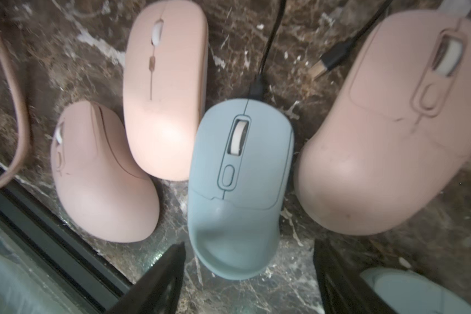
Along the tool axis, the flat pink mouse at (166, 98) sits beyond the tool tip by 0.05 m.
Depth aside, aligning with the flat pink mouse at (166, 98) needs a move of 0.05 m left and 0.06 m up.
The horizontal and vertical correction to target the loose plug is 0.04 m right and 0.08 m up.
The vertical component of the big pink mouse at (401, 132)'s offset from the gripper axis, in the wrist image, is 0.06 m up.
Distance from the claw tips to the small blue mouse at (238, 184) is estimated at 0.03 m.
With the gripper as reference, the big pink mouse at (401, 132) sits to the right.
